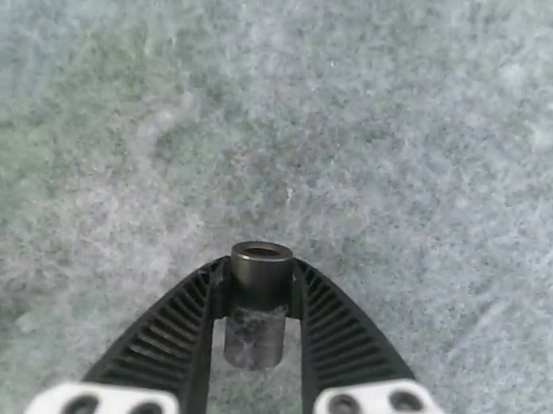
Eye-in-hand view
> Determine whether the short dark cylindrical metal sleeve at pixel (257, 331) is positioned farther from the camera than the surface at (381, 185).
No
